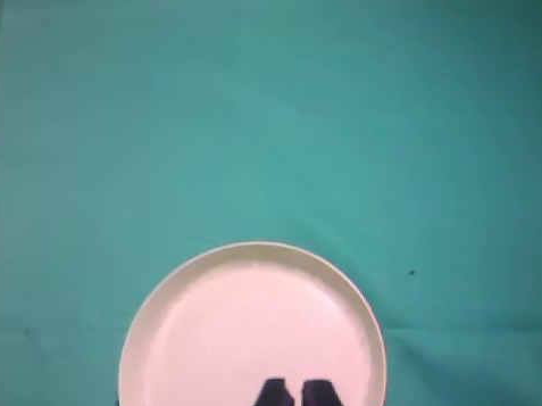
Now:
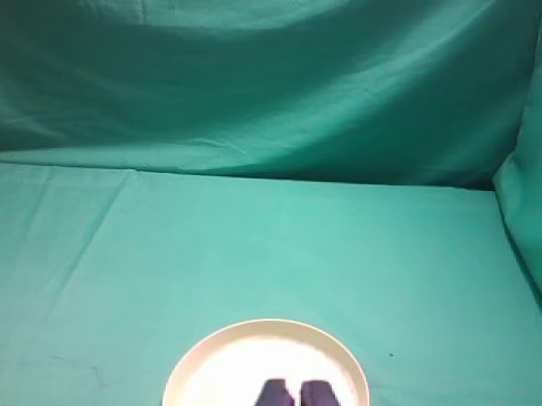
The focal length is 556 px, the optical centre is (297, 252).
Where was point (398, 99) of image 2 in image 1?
out of view
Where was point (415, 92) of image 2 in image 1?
out of view
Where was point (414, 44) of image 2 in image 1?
out of view
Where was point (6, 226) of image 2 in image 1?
out of view
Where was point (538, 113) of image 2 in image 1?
out of view
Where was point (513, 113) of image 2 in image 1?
out of view
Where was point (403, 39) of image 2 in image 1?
out of view
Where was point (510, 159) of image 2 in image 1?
out of view
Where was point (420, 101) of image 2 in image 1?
out of view
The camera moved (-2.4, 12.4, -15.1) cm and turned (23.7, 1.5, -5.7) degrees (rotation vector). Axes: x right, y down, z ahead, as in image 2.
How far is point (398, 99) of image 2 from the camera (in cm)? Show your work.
Match in image 1: out of view, so can't triangulate
Depth by eye ≈ 72.2 cm
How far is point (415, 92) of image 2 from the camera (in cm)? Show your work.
Match in image 1: out of view, so can't triangulate
Depth by eye ≈ 71.4 cm
